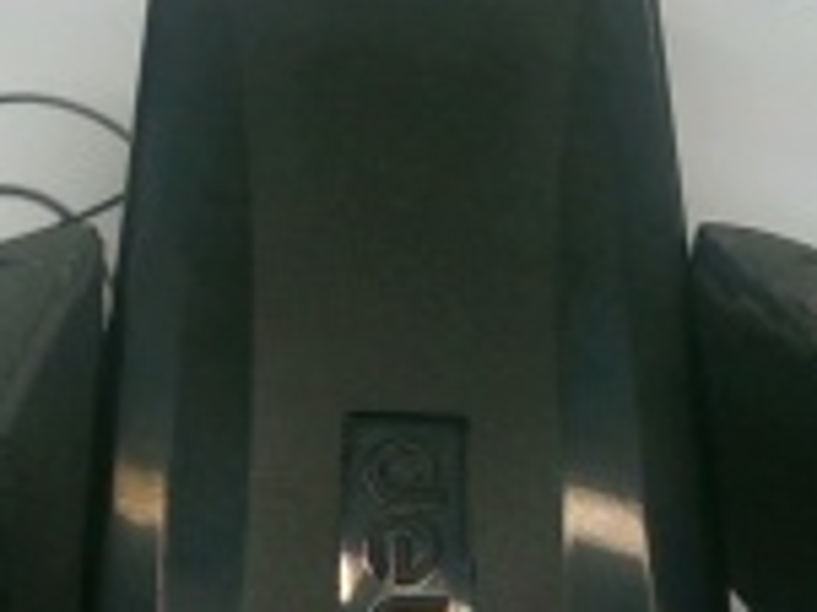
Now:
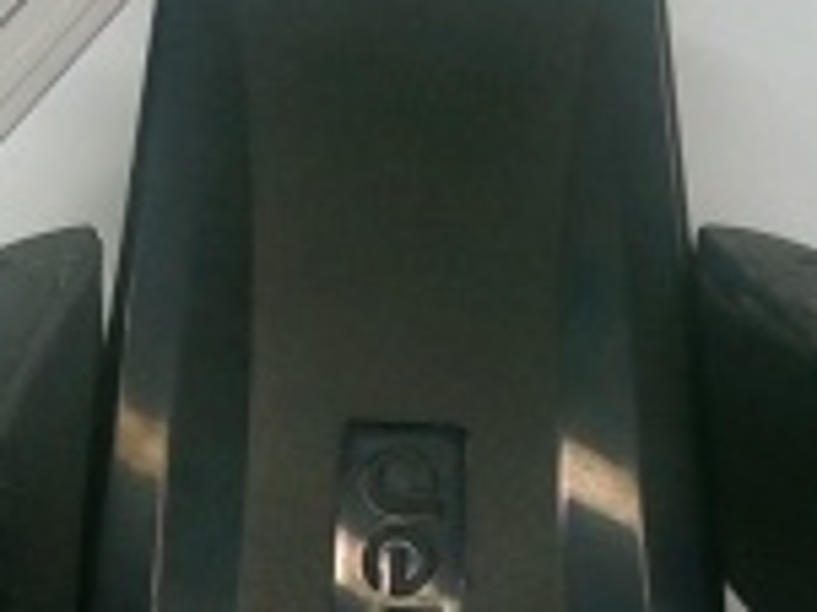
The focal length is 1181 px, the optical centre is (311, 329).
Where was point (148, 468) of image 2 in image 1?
moved
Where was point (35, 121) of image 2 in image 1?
out of view
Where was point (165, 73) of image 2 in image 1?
on the gripper
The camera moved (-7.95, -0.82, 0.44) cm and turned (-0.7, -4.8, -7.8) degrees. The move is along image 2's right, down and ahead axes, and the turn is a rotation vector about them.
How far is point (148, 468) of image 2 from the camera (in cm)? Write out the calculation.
In image 1: it moved, so can't triangulate
Estimated depth ≈ 8.4 cm
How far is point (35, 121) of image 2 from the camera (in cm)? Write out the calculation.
In image 1: out of view, so can't triangulate
Estimated depth ≈ 14.3 cm
